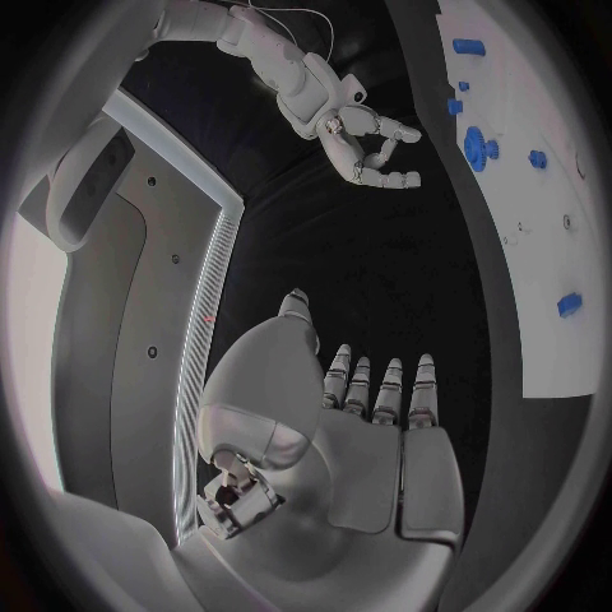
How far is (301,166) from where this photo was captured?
3.771ft

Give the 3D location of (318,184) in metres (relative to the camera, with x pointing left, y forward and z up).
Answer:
(-0.050, 0.971, 0.610)

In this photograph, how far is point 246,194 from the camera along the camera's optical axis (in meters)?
1.496

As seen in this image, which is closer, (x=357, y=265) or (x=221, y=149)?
(x=357, y=265)

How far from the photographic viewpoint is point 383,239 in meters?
0.644

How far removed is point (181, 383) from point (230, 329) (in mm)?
528

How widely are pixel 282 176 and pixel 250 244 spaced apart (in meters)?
0.531

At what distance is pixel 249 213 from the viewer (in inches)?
55.18

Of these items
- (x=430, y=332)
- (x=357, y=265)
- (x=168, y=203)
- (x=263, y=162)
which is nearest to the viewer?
(x=430, y=332)

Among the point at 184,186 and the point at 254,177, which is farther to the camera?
the point at 254,177

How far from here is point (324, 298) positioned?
0.733 m

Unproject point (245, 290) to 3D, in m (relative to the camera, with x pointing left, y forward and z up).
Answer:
(0.433, 1.103, 0.087)

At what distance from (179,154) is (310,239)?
1.291 metres

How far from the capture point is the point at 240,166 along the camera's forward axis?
4.090ft

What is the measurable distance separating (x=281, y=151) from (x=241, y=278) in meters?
0.873

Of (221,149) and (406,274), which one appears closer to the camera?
(406,274)

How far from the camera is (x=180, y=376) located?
101.9 centimetres

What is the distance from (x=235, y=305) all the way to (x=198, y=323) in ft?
1.161

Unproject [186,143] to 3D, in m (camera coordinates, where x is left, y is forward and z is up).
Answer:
(1.035, 0.968, 1.096)

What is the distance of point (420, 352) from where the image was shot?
467 mm

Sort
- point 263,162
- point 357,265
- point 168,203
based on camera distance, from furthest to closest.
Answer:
point 263,162 → point 168,203 → point 357,265

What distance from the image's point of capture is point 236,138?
1044mm

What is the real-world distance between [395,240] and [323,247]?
0.342 meters
